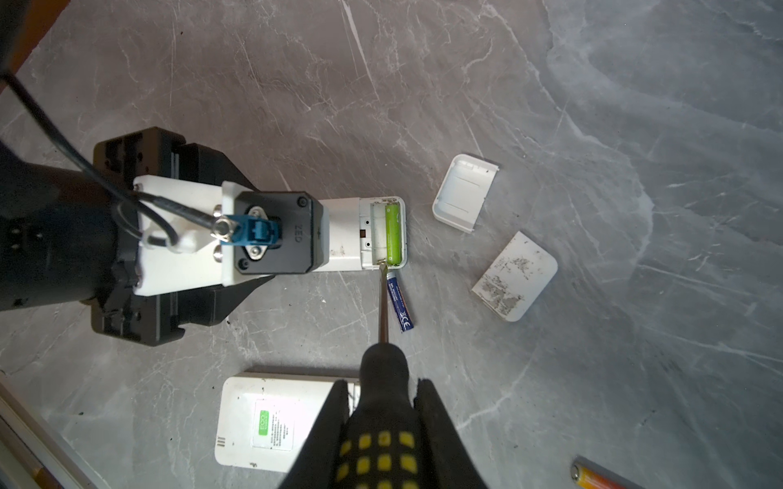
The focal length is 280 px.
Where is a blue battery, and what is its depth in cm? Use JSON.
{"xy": [406, 324], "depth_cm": 20.3}
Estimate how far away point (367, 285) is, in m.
0.223
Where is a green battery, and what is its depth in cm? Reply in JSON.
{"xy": [392, 208], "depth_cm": 21.7}
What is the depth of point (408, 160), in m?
0.243
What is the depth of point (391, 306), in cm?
21.6
